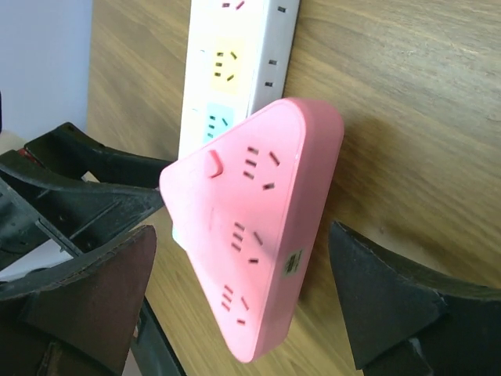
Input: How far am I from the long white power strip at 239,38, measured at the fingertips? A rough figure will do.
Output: 5 inches
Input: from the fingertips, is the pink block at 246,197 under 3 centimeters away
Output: yep
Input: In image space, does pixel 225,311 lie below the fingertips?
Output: yep
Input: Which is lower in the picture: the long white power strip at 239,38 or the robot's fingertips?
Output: the robot's fingertips
